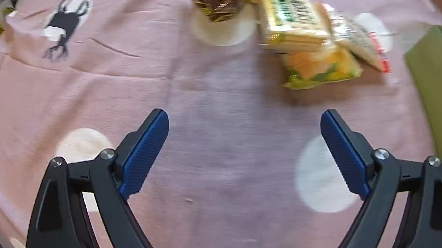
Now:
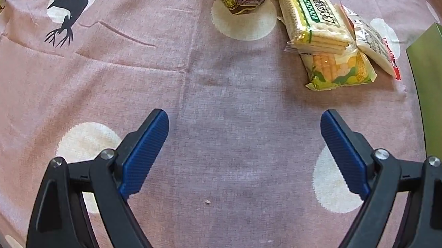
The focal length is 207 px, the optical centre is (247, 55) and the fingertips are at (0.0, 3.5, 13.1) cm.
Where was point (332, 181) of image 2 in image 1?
[317, 180]
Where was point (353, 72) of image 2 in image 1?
[334, 68]
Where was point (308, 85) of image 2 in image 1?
[286, 85]
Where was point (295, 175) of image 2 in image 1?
[277, 174]
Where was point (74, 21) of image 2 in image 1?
[68, 38]
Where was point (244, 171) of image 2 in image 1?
[223, 171]
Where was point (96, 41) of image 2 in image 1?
[87, 55]
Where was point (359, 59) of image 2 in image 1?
[340, 55]
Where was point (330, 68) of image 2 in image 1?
[307, 66]
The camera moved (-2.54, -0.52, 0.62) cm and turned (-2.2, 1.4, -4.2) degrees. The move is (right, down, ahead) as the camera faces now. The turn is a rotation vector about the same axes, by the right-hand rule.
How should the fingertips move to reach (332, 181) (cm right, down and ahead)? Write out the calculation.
Same point in image 1: (317, 180)
Lens distortion: too large to triangulate
Estimated depth: about 14.2 cm
Right of the camera: about 7.3 cm
Down from the camera: about 10.8 cm
From the fingertips = (right, down, depth) - fingertips = (7.3, 10.8, 14.2) - (0.0, 3.5, 13.1) = (7.3, 7.3, 1.1) cm
Would closing now pinch that exact spot? no
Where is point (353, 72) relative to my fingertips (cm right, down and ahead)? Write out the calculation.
Same point in image 1: (334, 68)
Lens distortion: too large to triangulate
Estimated depth: about 18.0 cm
Right of the camera: about 10.2 cm
Down from the camera: about 1.7 cm
From the fingertips = (right, down, depth) - fingertips = (10.2, 1.7, 18.0) - (0.0, 3.5, 13.1) = (10.2, -1.8, 4.9) cm
Would closing now pinch that exact spot? no
